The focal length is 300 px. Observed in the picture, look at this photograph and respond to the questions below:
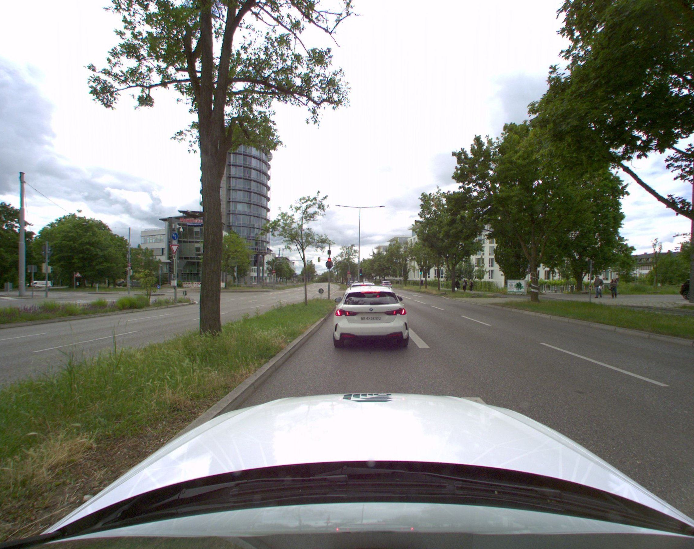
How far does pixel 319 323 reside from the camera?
10489mm

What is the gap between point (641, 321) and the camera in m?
8.40

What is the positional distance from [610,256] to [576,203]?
66.3ft

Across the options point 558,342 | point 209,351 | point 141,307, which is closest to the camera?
point 209,351

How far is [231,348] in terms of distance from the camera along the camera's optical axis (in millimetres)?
5715

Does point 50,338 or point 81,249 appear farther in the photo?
point 81,249

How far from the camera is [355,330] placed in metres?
6.52

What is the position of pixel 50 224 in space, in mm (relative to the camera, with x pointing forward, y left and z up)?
(58224, 54785, 9084)

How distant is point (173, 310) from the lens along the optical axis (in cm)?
1886

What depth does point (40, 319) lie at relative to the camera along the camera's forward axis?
1350cm

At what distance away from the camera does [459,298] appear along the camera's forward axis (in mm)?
24864

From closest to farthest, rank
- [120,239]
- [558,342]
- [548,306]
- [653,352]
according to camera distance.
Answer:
1. [653,352]
2. [558,342]
3. [548,306]
4. [120,239]

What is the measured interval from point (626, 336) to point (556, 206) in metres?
9.40

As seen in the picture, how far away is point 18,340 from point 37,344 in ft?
4.93

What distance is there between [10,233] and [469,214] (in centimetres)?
8693

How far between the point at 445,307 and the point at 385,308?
11726 mm

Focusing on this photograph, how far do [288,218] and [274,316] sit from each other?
653cm

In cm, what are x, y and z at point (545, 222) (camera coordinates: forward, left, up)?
(1638, -1140, 293)

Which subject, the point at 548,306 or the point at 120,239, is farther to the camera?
the point at 120,239

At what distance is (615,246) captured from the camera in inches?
1123

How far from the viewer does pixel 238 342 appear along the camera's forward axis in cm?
578

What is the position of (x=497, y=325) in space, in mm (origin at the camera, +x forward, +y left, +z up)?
(9812, -5194, -1728)

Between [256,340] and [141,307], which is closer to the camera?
[256,340]
